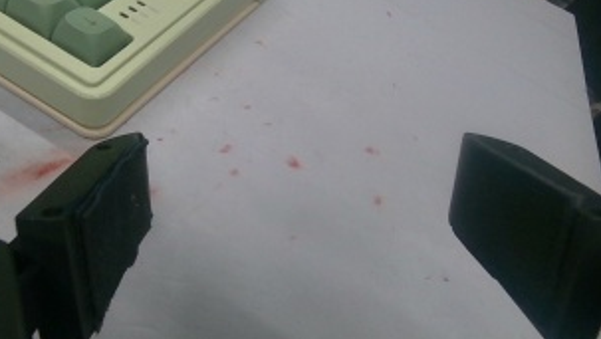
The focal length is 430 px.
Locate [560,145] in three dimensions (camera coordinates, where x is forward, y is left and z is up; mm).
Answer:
(258, -148, 14)

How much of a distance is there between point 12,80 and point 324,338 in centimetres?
13.0

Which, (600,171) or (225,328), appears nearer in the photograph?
(225,328)

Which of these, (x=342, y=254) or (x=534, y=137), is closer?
(x=342, y=254)

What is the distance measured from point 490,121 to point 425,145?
59mm

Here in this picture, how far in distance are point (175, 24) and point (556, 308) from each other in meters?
0.144

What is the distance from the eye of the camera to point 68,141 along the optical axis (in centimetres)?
13.8

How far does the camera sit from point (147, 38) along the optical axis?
0.147 m

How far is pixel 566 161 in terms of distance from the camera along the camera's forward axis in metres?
0.249

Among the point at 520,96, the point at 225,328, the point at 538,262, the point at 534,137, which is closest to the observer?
the point at 538,262

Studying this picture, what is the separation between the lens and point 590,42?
1459mm

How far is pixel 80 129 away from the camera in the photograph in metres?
0.138

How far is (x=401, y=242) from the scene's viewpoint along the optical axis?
0.555 feet

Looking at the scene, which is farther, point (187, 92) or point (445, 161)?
point (445, 161)

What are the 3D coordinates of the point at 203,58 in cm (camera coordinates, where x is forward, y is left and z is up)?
(18.6, 4.3, 4.9)

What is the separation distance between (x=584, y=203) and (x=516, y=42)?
291 mm

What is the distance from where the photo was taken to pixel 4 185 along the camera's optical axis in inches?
4.82

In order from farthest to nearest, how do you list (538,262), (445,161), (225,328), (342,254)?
(445,161)
(342,254)
(225,328)
(538,262)

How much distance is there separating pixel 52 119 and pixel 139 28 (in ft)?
0.144

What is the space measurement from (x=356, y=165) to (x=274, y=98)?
46 mm

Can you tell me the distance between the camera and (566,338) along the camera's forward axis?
7.7 centimetres

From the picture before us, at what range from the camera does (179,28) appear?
157 mm

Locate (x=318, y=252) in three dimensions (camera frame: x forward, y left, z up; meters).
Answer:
(0.152, -0.006, -0.029)
